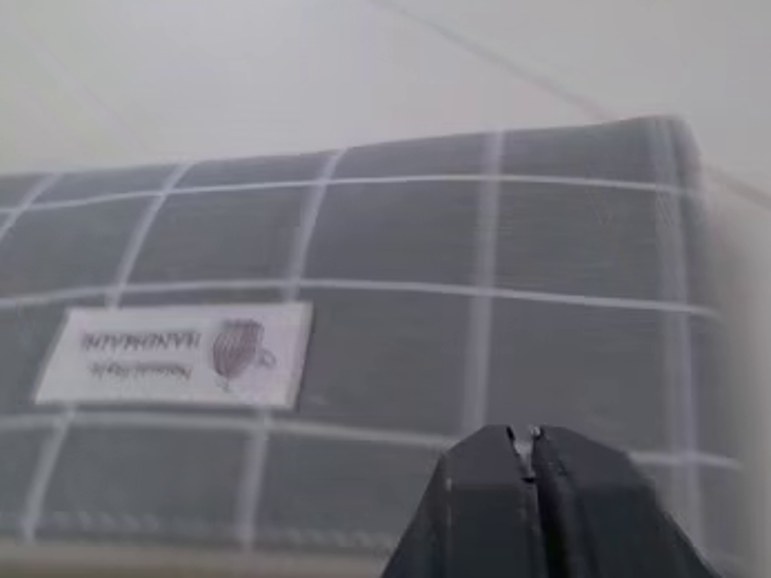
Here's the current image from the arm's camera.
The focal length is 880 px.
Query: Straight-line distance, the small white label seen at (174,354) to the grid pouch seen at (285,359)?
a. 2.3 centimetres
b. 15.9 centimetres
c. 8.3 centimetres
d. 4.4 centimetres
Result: a.
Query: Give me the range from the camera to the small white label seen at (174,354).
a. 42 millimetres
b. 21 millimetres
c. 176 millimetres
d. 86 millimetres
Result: c.
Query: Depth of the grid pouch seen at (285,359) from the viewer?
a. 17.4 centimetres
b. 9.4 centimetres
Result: a.
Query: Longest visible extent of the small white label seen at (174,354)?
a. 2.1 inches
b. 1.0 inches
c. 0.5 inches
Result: a.
